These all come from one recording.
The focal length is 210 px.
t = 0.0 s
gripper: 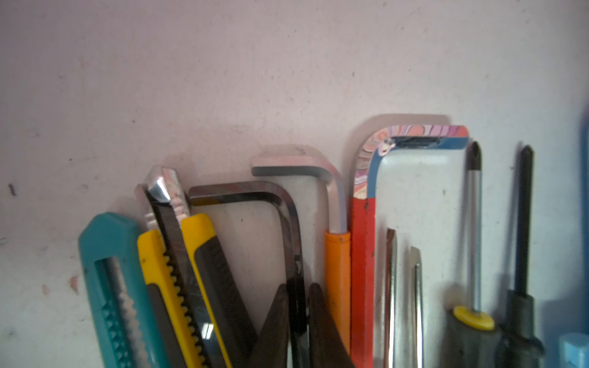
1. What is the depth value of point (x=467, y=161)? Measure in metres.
around 0.100 m
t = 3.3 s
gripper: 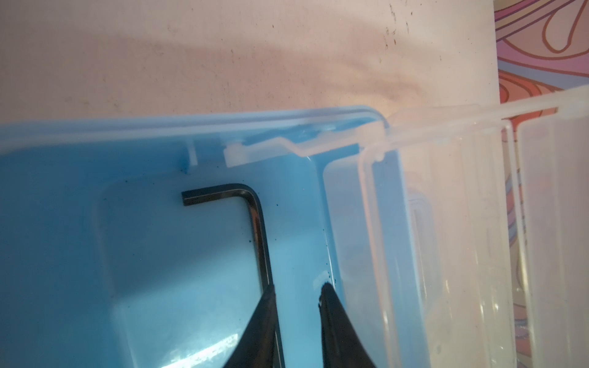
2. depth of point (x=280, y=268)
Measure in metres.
around 0.151 m
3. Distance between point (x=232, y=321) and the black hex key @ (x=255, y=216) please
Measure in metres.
around 0.064 m
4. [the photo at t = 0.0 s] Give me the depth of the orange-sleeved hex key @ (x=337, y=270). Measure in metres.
around 0.090 m
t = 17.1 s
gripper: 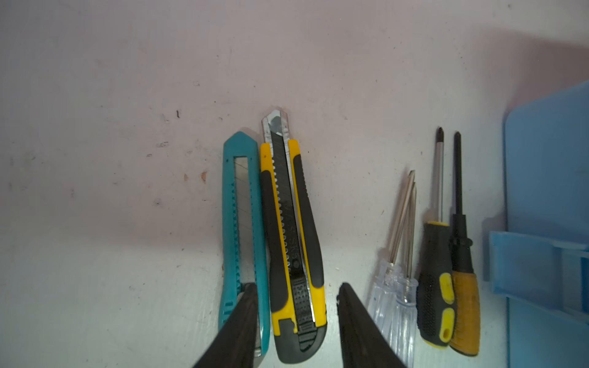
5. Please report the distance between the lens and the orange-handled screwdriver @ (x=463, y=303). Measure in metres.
around 0.154 m
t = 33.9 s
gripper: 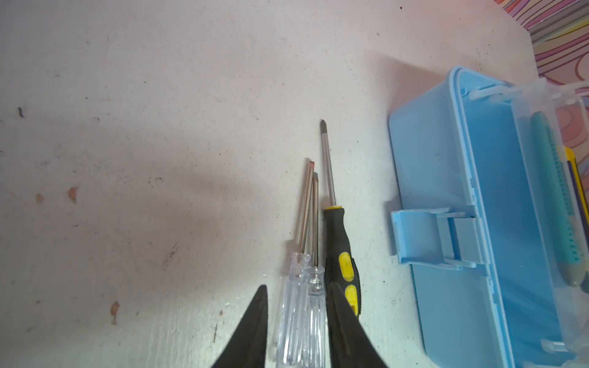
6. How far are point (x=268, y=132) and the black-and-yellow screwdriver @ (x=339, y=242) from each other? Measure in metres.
around 0.100 m
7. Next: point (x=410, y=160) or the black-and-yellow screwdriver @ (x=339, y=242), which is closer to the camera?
the black-and-yellow screwdriver @ (x=339, y=242)
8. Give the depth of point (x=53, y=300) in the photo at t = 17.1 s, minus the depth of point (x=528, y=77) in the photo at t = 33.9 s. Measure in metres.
-0.336 m
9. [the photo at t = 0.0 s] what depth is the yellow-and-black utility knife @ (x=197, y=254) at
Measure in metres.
around 0.082 m
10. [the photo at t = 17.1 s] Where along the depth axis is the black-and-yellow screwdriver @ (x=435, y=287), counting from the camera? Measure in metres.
around 0.151 m
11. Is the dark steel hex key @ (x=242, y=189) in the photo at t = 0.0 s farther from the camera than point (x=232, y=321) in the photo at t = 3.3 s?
no
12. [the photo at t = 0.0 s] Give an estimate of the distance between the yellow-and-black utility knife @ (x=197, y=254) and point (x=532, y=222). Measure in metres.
around 0.160 m
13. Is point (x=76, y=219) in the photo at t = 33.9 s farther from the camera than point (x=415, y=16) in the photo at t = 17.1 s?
no
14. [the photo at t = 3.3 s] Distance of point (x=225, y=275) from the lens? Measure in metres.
around 0.132 m
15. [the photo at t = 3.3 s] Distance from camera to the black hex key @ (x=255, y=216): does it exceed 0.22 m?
no
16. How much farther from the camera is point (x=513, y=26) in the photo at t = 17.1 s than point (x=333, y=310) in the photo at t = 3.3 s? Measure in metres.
0.116 m
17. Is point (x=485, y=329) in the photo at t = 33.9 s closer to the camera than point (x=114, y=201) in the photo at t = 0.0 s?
no
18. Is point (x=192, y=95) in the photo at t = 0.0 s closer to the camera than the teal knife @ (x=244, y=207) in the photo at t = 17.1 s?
yes
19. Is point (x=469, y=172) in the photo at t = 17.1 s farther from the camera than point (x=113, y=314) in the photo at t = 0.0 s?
yes
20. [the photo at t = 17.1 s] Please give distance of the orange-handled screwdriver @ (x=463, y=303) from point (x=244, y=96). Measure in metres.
around 0.220 m
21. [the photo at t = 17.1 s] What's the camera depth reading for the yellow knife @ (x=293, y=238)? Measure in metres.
around 0.145 m
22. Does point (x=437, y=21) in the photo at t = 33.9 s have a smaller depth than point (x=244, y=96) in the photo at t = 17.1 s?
no
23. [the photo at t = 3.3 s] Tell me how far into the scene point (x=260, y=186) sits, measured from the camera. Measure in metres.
around 0.145 m
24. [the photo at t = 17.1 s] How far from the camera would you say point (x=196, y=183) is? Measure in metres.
around 0.149 m
